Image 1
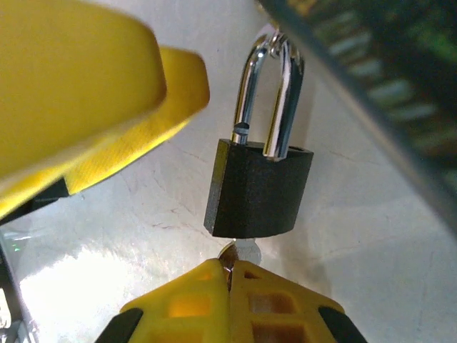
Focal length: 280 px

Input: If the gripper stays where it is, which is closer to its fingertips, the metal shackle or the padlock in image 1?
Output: The padlock.
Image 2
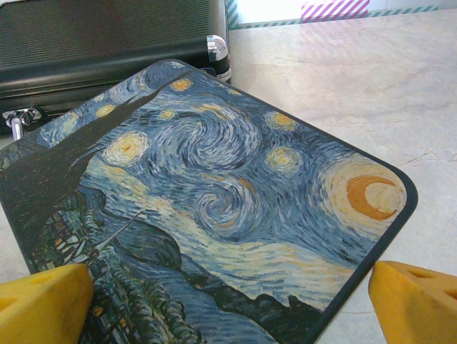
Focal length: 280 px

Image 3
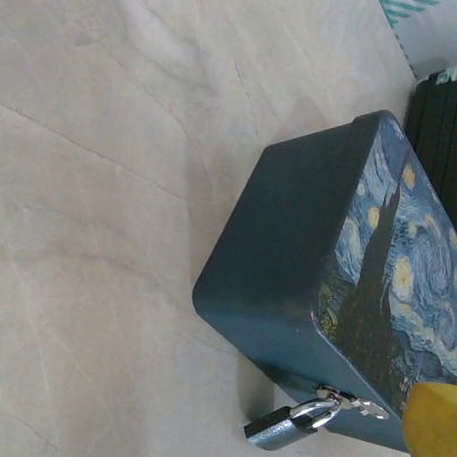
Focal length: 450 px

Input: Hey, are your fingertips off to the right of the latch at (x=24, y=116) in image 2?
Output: Yes.
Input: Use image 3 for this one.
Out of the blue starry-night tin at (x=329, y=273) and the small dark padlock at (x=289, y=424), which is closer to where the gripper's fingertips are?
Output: The blue starry-night tin.
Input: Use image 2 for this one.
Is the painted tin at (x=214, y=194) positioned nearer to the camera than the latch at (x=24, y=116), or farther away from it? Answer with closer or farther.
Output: Closer.
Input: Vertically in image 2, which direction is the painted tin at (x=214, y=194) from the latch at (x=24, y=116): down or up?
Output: Down.
